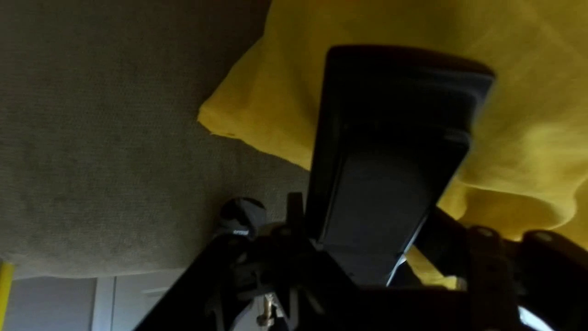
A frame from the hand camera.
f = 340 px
the point at (158, 118) distance to camera ... 12 inches.
the point at (158, 118)–the point at (127, 32) distance ... 3 inches.
depth at the point at (341, 257) ... 6 inches.
the remote at (390, 156) to the point at (408, 246) straight line ... 2 inches.
distance from camera to the point at (78, 169) ... 12 inches.
the remote at (390, 156) depth estimate ... 4 inches.
